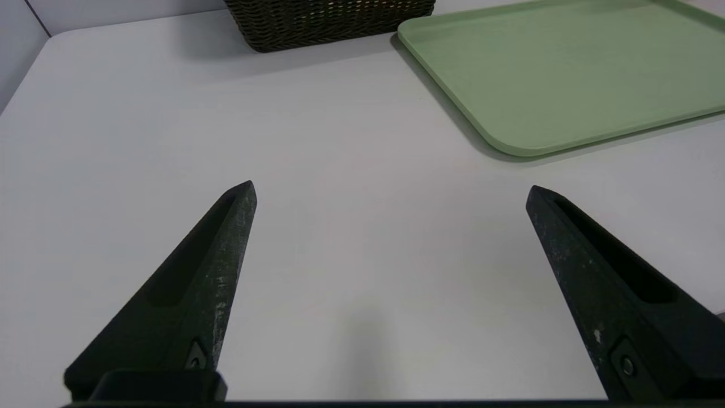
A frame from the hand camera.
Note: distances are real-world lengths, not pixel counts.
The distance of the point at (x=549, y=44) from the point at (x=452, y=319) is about 369 millimeters.
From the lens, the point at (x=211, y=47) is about 445 millimeters away.
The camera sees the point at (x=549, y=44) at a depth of 419 millimeters.
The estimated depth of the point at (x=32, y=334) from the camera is 209 millimeters.
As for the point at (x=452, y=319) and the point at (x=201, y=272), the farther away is the point at (x=452, y=319).
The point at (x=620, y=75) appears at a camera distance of 369 millimeters.
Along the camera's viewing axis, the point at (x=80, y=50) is 454 millimeters out.
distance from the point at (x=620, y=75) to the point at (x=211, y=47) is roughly 460 millimeters
